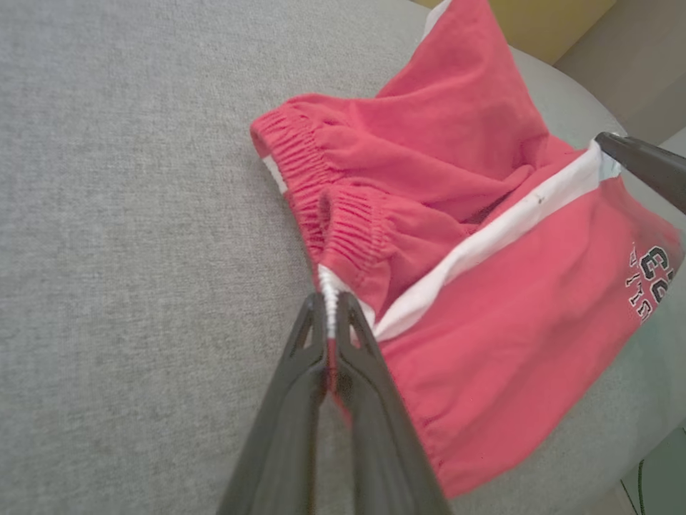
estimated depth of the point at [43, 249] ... 10.5 cm
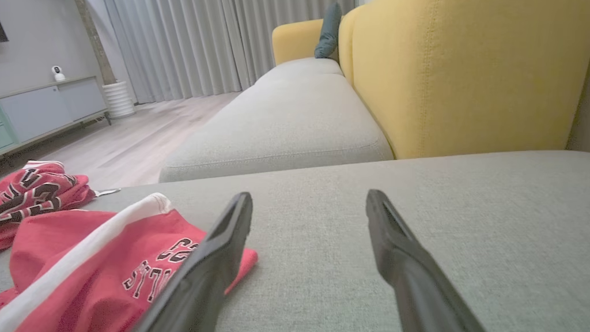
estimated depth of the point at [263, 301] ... 21.8 cm
